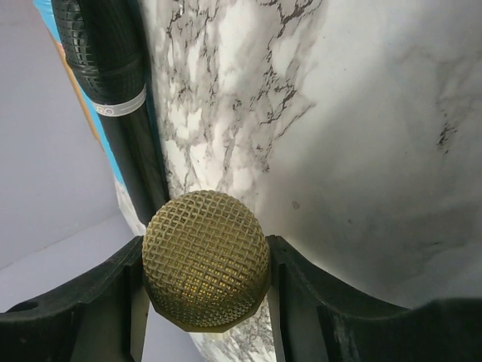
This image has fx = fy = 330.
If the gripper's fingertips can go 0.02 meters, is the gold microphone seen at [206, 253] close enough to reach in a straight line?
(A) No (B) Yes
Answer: (A)
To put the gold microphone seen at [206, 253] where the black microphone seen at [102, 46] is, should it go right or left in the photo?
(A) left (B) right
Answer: (A)
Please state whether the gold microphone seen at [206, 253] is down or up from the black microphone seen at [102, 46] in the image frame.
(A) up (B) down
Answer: (B)
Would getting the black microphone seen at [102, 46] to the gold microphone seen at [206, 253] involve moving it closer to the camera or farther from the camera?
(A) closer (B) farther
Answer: (A)
